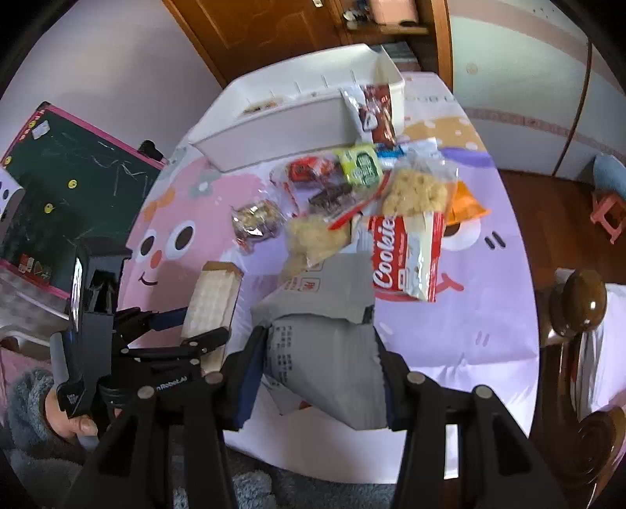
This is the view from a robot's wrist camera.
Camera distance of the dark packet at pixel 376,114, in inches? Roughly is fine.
About 8 inches
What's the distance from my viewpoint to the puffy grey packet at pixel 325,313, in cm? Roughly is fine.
About 11 centimetres
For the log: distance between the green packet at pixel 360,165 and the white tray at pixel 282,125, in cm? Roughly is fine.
About 12 centimetres
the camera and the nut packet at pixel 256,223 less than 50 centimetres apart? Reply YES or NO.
YES
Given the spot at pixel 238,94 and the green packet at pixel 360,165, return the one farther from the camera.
The spot at pixel 238,94
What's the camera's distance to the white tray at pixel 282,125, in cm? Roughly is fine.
About 26 centimetres
